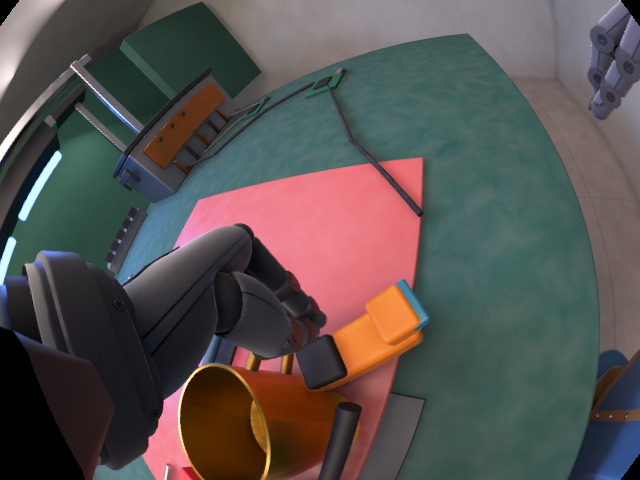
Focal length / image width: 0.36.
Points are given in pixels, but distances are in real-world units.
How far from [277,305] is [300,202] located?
0.344 meters

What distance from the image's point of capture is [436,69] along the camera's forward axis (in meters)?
0.472

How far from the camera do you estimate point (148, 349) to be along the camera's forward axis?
44 millimetres

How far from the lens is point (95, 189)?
149.7cm

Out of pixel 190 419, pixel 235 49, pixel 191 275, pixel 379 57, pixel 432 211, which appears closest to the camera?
pixel 191 275

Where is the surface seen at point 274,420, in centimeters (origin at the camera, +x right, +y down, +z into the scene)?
(-3.5, 13.8, 13.7)

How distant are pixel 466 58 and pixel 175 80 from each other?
6.429 ft

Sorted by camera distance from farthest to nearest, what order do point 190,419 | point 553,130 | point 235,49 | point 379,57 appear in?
1. point 235,49
2. point 553,130
3. point 379,57
4. point 190,419

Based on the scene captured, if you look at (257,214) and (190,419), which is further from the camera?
(257,214)

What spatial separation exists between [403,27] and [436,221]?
2213 millimetres

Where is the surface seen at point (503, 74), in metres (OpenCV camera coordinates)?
(0.458, -0.413, 0.340)

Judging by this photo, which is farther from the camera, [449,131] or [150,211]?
[150,211]

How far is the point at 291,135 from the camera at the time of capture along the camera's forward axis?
0.625m

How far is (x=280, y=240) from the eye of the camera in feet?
1.317

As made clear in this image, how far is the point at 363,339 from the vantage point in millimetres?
203

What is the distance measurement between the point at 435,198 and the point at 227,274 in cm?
29.8

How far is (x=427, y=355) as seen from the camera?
0.207 metres

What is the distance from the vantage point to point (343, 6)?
4.256 feet

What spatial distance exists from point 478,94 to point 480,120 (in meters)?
0.111

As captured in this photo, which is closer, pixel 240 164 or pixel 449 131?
pixel 449 131

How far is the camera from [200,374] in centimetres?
19.1

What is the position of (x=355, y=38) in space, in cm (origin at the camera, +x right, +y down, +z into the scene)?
(33.4, -189.5, 158.2)

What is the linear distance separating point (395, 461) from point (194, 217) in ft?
2.544
